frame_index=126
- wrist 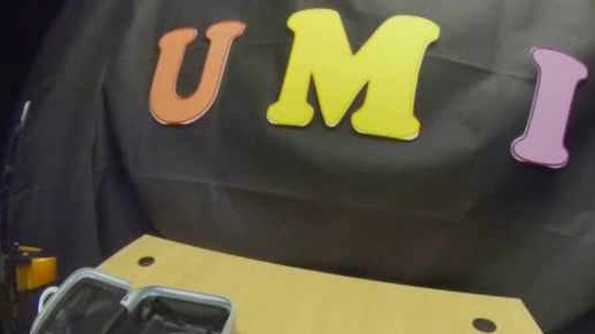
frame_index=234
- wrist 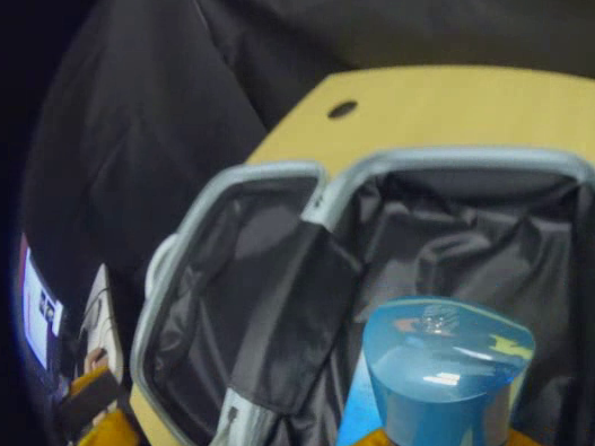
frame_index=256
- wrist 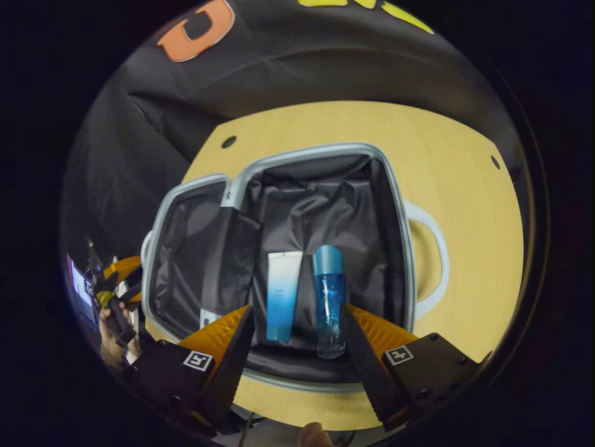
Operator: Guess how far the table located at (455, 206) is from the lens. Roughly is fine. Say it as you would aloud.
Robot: twenty-nine centimetres
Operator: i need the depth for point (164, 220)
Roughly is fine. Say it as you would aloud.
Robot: thirty-seven centimetres
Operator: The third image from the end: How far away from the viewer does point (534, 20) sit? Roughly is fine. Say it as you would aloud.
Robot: seventy-three centimetres
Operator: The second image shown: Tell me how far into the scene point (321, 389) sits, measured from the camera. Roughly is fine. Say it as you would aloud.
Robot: twenty-seven centimetres
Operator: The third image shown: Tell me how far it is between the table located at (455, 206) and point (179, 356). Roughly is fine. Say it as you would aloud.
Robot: forty-three centimetres
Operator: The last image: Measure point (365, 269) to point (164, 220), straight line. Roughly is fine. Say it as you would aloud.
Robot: forty centimetres
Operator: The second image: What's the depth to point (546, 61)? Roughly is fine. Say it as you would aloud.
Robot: forty-eight centimetres
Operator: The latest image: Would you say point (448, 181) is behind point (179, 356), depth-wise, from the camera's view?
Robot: yes
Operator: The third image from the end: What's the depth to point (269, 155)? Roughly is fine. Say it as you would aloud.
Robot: eighty-eight centimetres
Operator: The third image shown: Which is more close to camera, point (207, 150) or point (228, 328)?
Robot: point (228, 328)
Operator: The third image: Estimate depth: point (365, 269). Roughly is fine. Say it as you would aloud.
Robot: twenty-five centimetres
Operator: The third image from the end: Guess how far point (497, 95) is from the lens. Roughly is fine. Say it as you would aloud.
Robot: seventy-four centimetres
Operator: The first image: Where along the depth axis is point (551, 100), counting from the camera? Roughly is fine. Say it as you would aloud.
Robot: seventy-two centimetres
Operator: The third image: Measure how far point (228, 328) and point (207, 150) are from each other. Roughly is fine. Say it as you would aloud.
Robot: fifty-seven centimetres
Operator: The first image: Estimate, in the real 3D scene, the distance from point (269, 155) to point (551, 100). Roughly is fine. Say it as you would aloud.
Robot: sixty-six centimetres
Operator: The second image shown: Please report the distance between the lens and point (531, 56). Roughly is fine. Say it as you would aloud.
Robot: forty-nine centimetres
